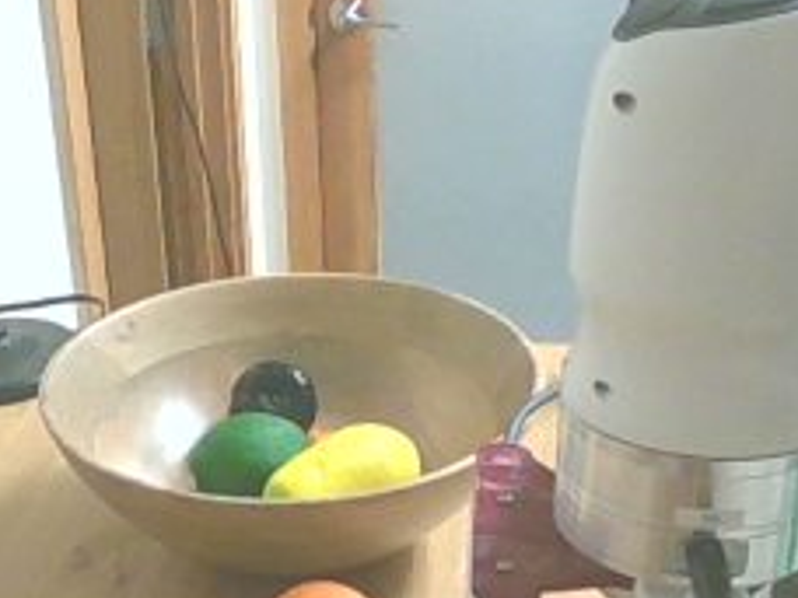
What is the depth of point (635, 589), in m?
0.442
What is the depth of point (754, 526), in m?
0.414
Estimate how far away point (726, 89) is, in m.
0.361
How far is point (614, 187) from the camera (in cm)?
39.0
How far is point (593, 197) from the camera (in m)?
0.400
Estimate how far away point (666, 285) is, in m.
0.387
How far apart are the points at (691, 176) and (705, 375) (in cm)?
5.9
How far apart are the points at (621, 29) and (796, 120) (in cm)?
5.9
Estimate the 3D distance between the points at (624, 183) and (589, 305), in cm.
4.3
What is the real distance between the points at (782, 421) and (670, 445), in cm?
3.2
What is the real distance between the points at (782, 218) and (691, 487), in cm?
8.4
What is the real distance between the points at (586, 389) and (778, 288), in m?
0.068
